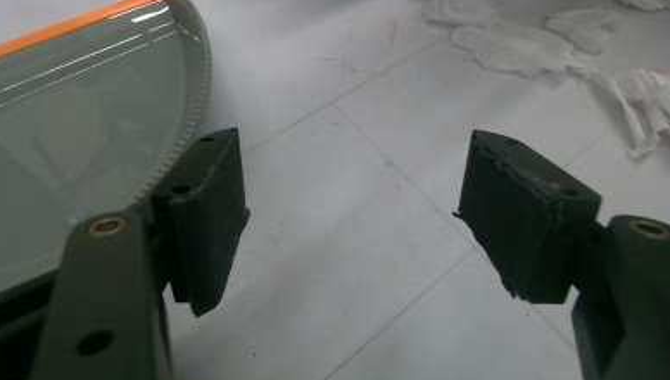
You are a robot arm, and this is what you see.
What's the depth of the point at (327, 253) in this frame?
A: 0.068 m B: 0.147 m C: 0.317 m
Answer: B: 0.147 m
Which one is closer up, the point at (444, 28) or the point at (657, 249)?
A: the point at (657, 249) B: the point at (444, 28)
Answer: A: the point at (657, 249)
I want to know how far the point at (249, 66) is from the camera.
A: 0.124 m B: 0.191 m C: 0.080 m
Answer: B: 0.191 m
Depth to the point at (603, 71), please.
A: 0.863 m B: 0.412 m C: 0.197 m
Answer: C: 0.197 m
How far into the scene is the point at (643, 197), counting from the camera?
A: 0.164 m B: 0.035 m C: 0.076 m D: 0.016 m
Answer: A: 0.164 m
Quick sanity check: the point at (622, 107) more than 0.4 m out from the camera?
A: No B: Yes
Answer: A: No
Give an estimate of the distance between the point at (603, 71) and the point at (249, 66).
A: 0.281 m B: 0.185 m C: 0.121 m D: 0.080 m
Answer: B: 0.185 m
